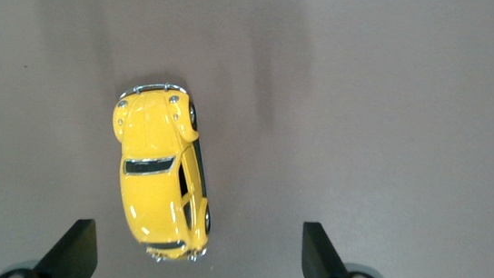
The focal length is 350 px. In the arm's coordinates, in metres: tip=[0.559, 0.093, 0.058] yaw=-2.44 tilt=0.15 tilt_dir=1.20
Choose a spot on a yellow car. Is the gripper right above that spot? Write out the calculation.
Yellow car: at (163, 193)
Going straight down, the gripper lands at: (219, 180)
Offset right in the picture ~ -0.025 m
Offset up in the picture ~ 0.008 m (as if seen from straight overhead; perspective puts the point's pixel below the landing spot)
Picture right, in the arm's axes = (cos(yaw), sin(yaw)) = (cos(-2.44), sin(-2.44)) = (-0.764, -0.645)
Picture up, in the arm's axes = (-sin(yaw), cos(yaw)) = (0.645, -0.764)
Move = offset right * picture right + offset up * picture up = -0.025 * (-0.764, -0.645) + 0.008 * (0.645, -0.764) = (0.024, 0.010) m
Goal = tip + move = (0.559, 0.093) + (0.024, 0.010) = (0.583, 0.103) m
Distance to move = sqrt(0.024**2 + 0.010**2) = 0.026 m
Lined up (within 0.02 m)? 0.026 >= 0.02, so no
